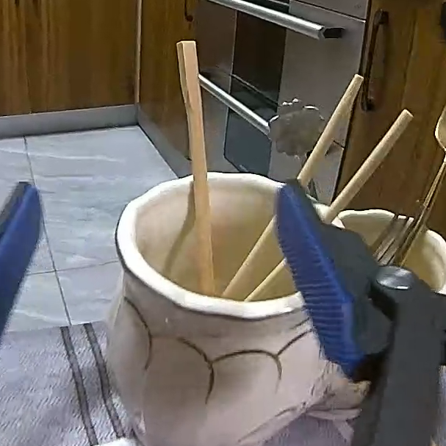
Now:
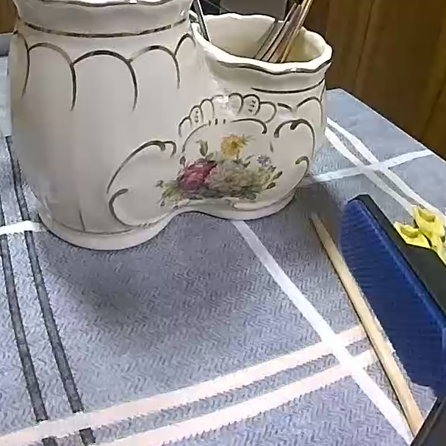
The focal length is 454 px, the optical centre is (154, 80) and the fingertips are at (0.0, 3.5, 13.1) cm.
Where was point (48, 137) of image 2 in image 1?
[173, 416]
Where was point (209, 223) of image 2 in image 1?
[312, 427]
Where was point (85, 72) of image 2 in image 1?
[223, 369]
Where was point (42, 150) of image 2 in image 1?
[164, 423]
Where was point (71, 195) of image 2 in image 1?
out of view
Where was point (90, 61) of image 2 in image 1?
[232, 361]
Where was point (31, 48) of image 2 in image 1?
[155, 336]
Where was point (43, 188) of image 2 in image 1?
[143, 415]
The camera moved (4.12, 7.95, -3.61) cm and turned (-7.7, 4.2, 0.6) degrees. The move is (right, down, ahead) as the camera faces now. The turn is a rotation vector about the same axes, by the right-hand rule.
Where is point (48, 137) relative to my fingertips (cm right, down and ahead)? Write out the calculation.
In image 1: (173, 416)
Lens distortion: too large to triangulate
Depth: about 18.3 cm
Right of the camera = (x - centre x) * depth / focal length = (48 - 154) * 18.3 / 454 = -4.3 cm
Down from the camera = (y - centre y) * depth / focal length = (137 - 80) * 18.3 / 454 = 2.3 cm
Offset = (right, down, depth) - fingertips = (-4.3, 2.3, 18.3) - (0.0, 3.5, 13.1) = (-4.3, -1.2, 5.2) cm
Between the fingers? no
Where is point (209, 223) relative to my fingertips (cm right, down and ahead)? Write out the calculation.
In image 1: (312, 427)
Lens distortion: too large to triangulate
Depth: about 24.4 cm
Right of the camera: about 3.1 cm
Down from the camera: about 8.0 cm
Offset = (right, down, depth) - fingertips = (3.1, 8.0, 24.4) - (0.0, 3.5, 13.1) = (3.1, 4.5, 11.3) cm
Between the fingers? no
